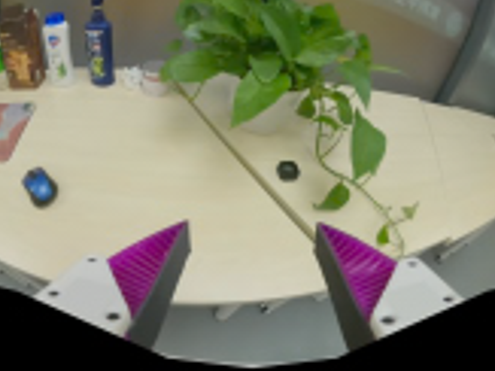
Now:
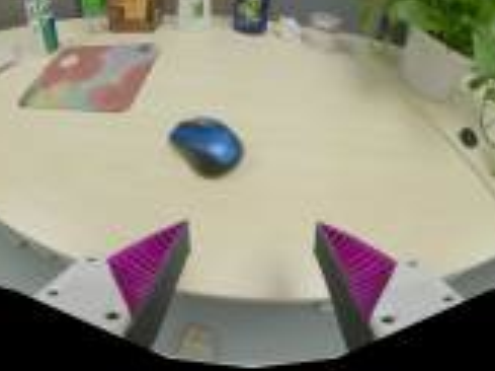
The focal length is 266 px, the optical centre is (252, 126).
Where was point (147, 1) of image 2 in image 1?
[28, 66]
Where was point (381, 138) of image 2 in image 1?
[168, 178]
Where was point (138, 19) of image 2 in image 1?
[25, 80]
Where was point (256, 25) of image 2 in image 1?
[104, 79]
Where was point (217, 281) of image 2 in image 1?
[36, 269]
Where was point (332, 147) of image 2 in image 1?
[120, 188]
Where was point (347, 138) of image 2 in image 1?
[136, 180]
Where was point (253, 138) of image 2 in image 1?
[68, 180]
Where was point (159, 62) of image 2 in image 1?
[33, 118]
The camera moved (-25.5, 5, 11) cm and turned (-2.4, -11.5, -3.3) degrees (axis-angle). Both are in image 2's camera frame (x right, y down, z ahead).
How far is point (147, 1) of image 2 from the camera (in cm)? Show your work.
In image 1: (28, 66)
Lens distortion: too large to triangulate
Estimated depth ≈ 49.0 cm
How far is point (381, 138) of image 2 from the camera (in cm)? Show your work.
In image 1: (168, 178)
Lens distortion: too large to triangulate
Estimated depth ≈ 36.9 cm
